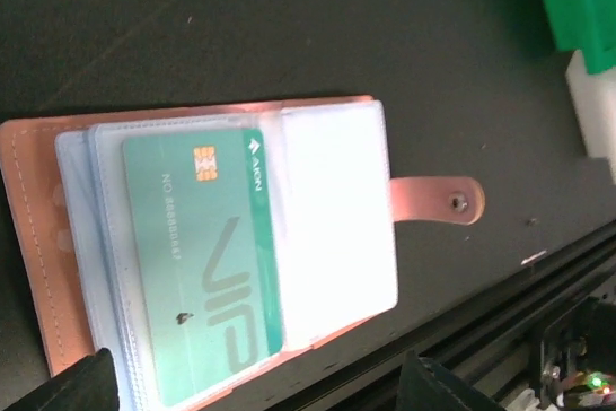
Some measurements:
<question>If the teal card near (204, 268) were nudged slightly to the right in the image, would the gap between it and the wallet near (24, 234) in the photo shrink?
A) no B) yes</question>
<answer>A)</answer>
<question>If the camera rolled a half turn around its lens axis, which side of the image would the wallet near (24, 234) be on, left or right?
A) left B) right</question>
<answer>B)</answer>
